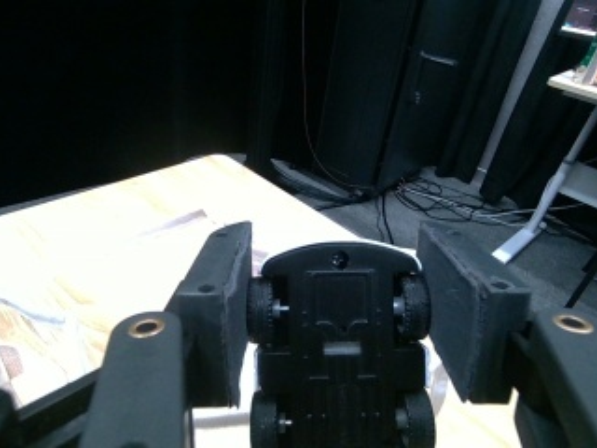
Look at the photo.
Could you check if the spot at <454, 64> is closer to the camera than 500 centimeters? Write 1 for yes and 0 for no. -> 1
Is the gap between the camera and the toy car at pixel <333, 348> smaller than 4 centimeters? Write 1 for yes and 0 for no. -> 0
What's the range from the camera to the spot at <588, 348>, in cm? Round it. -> approx. 6 centimeters
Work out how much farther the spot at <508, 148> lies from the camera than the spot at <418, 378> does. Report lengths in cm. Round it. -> approx. 191 centimeters
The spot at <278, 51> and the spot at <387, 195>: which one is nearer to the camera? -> the spot at <278, 51>
